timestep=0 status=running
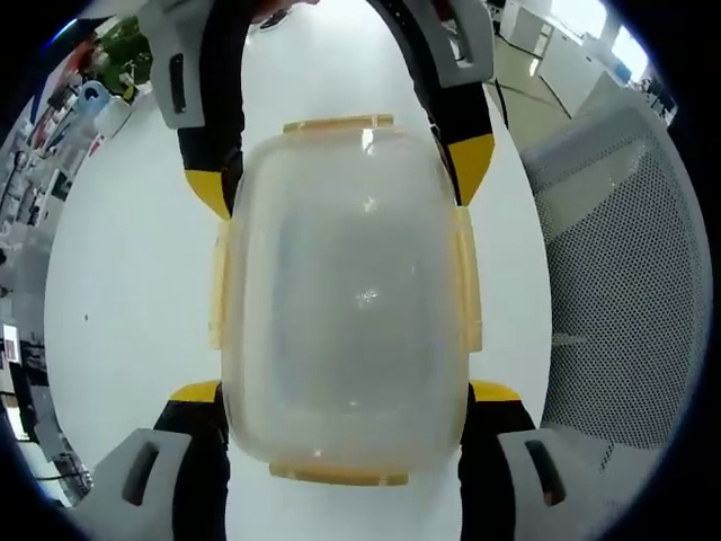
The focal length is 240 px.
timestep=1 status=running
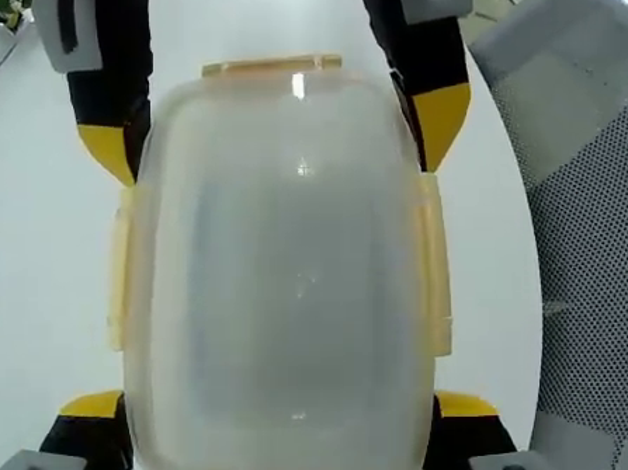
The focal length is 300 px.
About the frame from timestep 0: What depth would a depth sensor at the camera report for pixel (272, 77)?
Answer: about 23.7 cm
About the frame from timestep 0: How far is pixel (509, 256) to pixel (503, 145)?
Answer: about 12.2 cm
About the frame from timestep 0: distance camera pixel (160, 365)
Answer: about 16.3 cm
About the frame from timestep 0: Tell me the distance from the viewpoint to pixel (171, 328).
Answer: about 17.0 cm
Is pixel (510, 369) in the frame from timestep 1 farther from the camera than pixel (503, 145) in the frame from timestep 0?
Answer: nope
